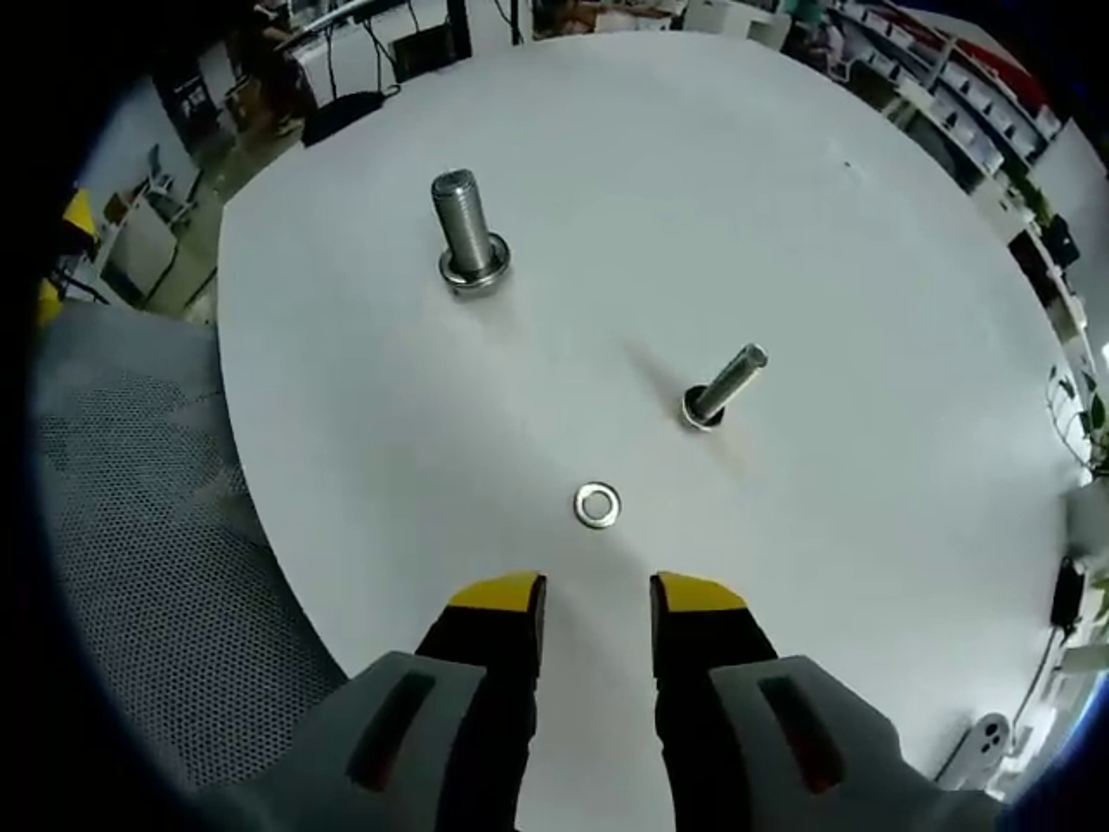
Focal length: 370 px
1. Set the gripper width for the loose washer: how wide is it? Reply in plain English.
About 0.019 meters, judging by the image.
2. i need the depth for the loose washer
Reply in plain English.
0.150 meters.
3. Which one is closer to the lens, the white round table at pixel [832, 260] or the slim threaded stud, in this image? Reply in plain English.
That would be the slim threaded stud.
4. What's the depth to the thicker bolt? Reply in plain English.
Somewhere near 0.137 meters.
